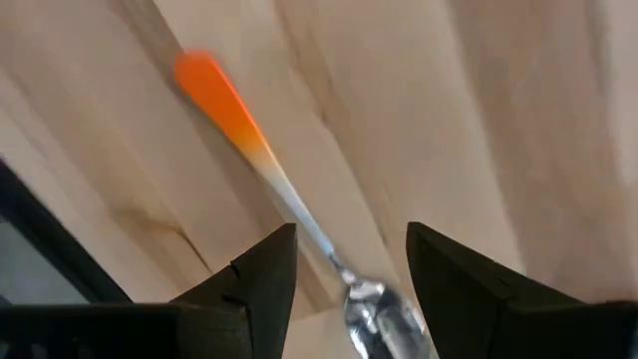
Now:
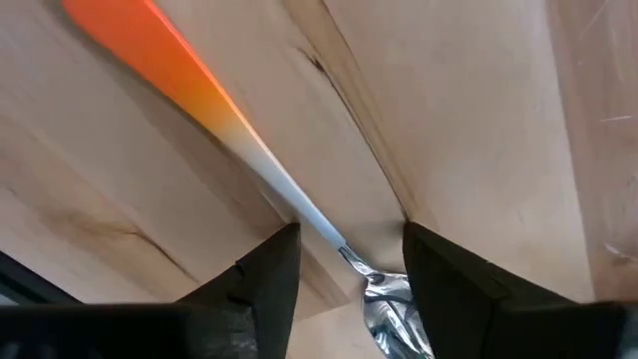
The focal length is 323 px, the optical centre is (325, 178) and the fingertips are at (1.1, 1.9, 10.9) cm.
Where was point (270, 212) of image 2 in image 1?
[278, 219]
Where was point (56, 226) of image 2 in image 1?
[120, 221]
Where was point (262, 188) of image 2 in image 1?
[275, 201]
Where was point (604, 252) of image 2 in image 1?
[537, 264]
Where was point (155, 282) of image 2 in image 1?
[183, 277]
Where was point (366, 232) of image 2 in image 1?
[350, 241]
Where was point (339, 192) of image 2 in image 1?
[330, 206]
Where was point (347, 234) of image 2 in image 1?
[335, 242]
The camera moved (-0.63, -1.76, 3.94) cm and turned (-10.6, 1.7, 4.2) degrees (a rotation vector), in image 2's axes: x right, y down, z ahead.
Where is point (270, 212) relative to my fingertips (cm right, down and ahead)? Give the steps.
In image 1: (278, 219)
Lens distortion: small
Without the rotation = (278, 219) rotated by (10.6, -1.7, -4.2) degrees = (269, 163)
Disparity in y = 163 - 212 = -49 px
Pixels from centre = 163 - 178 = -15 px
Depth = (focal length * move down - pixels from centre * move ahead) / disparity = (323 * (-1.76) - (-15) * 3.94) / (-49) = (-568.48 - (-59.1)) / (-49) = -509.38 / (-49) = 10.4 cm
Right of the camera = (x - centre x) * depth / focal length = (270 - 325) * 10.4 / 323 = -1.8 cm
Down from the camera = (y - centre y) * depth / focal length = (212 - 178) * 10.4 / 323 = 1.1 cm
Offset = (right, down, depth) - fingertips = (-1.8, 1.1, 10.4) - (1.1, 1.9, 10.9) = (-2.9, -0.8, -0.5) cm
If I closed now, would that point be between the fingertips? maybe
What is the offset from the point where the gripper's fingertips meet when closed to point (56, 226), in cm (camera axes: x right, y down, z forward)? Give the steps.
In image 1: (120, 221)
Lens distortion: small
Without the rotation = (120, 221) rotated by (10.6, -1.7, -4.2) degrees = (110, 177)
Disparity in x = 110 - 56 = 54 px
Pixels from centre = 110 - 325 = -215 px
Depth = (focal length * move right - pixels from centre * move ahead) / disparity = (323 * (-0.63) - (-215) * 3.94) / 54 = (-203.49 - (-847.1)) / 54 = 643.61 / 54 = 11.9 cm
Right of the camera ≈ -10.1 cm
Down from the camera ≈ 1.8 cm
Offset = (right, down, depth) - fingertips = (-10.1, 1.8, 11.9) - (1.1, 1.9, 10.9) = (-11.2, -0.1, 1.0) cm
If I closed now, would that point be between the fingertips? no
